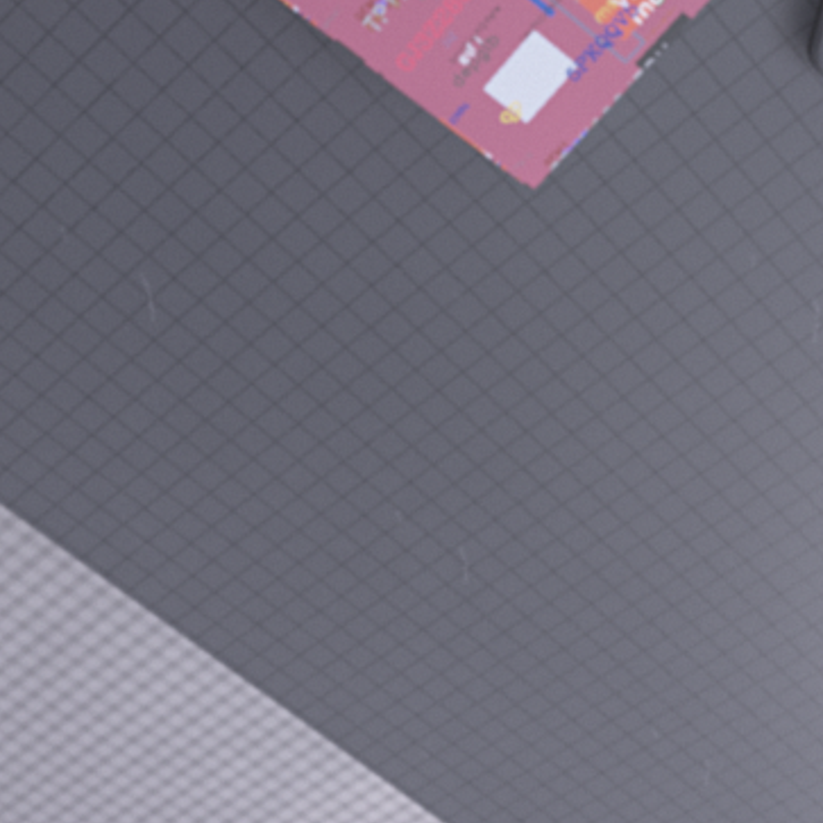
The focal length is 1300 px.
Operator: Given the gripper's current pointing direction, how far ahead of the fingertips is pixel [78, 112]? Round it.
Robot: 0.33m
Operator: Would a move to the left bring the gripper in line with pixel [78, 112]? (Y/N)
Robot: Y
